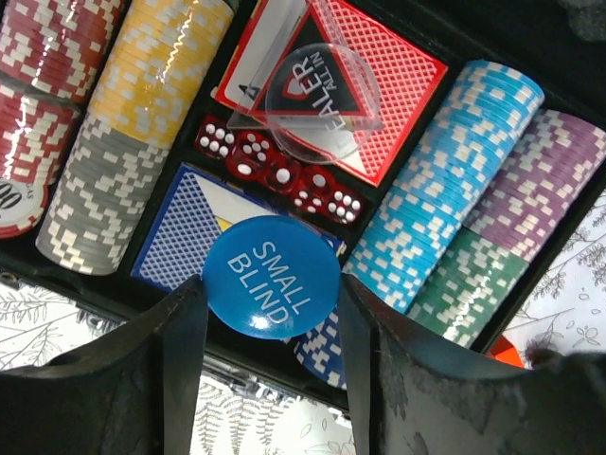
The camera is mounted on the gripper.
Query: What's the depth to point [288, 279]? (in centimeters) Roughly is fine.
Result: 14 cm
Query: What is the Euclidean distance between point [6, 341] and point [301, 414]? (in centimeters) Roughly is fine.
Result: 19 cm
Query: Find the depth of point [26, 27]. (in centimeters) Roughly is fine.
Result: 15 cm
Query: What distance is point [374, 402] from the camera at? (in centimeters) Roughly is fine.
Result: 9 cm
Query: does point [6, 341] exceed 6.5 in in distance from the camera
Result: yes
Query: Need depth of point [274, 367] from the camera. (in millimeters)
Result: 215 mm
